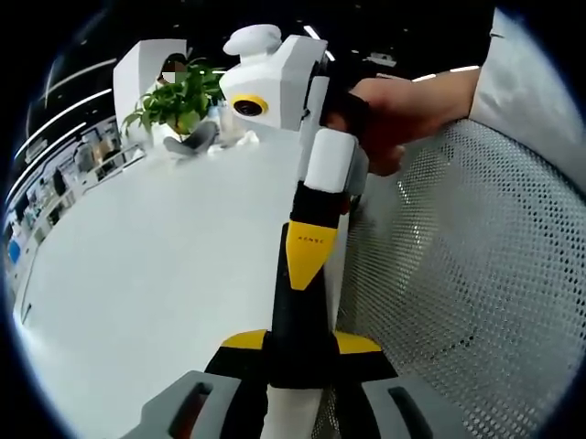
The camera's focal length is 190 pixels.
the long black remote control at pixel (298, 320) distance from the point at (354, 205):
18.8 cm.
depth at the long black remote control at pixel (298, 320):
10.6 cm.
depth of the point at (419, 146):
15.6 cm.
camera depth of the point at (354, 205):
25.4 cm.
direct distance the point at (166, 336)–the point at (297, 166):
33.8 cm.
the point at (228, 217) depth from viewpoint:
23.3 cm.
